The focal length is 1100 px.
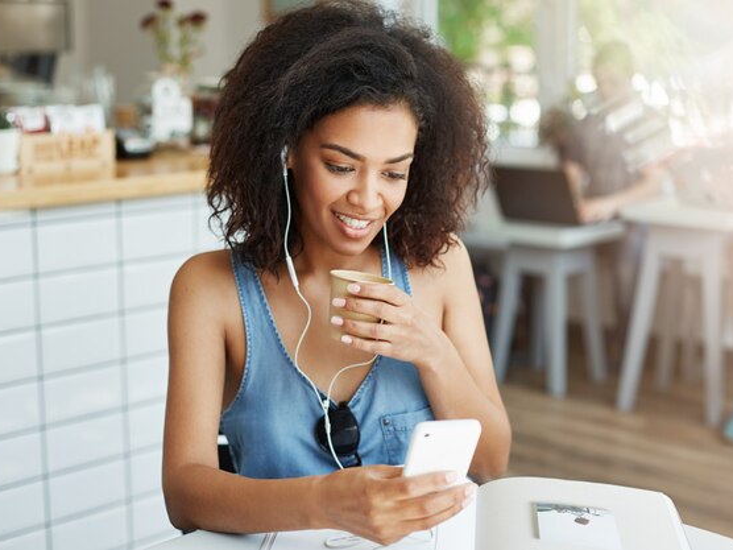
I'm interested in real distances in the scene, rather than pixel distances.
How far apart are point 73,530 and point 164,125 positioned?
1299 mm

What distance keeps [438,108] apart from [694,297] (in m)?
3.44

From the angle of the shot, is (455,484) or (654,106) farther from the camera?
(654,106)

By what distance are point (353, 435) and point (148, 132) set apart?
2052 mm

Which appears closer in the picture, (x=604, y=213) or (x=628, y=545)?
(x=628, y=545)

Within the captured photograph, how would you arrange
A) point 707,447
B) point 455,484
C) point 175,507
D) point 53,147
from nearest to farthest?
point 455,484 < point 175,507 < point 53,147 < point 707,447

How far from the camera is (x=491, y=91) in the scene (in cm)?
538

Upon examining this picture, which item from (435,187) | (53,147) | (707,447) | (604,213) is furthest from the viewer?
(604,213)

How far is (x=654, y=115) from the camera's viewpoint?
4672mm

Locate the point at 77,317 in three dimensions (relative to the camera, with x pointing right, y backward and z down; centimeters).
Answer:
(-68, -260, 10)

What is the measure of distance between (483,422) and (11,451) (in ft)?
4.60

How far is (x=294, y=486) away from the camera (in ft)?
3.96

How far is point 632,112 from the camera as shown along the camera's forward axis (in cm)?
473

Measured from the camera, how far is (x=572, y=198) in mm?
4386

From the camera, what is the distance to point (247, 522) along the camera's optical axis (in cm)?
124

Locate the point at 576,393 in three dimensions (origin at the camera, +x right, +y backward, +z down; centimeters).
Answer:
(85, -445, 48)

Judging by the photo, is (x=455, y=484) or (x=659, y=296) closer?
(x=455, y=484)

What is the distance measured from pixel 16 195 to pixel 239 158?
43.6 inches

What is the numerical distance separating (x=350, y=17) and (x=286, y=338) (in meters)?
0.45

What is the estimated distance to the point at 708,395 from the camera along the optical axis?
407 centimetres

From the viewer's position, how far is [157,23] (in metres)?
3.66

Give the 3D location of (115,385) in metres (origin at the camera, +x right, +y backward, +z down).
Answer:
(-0.62, -2.71, 0.27)

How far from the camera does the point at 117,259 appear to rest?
2.68 metres
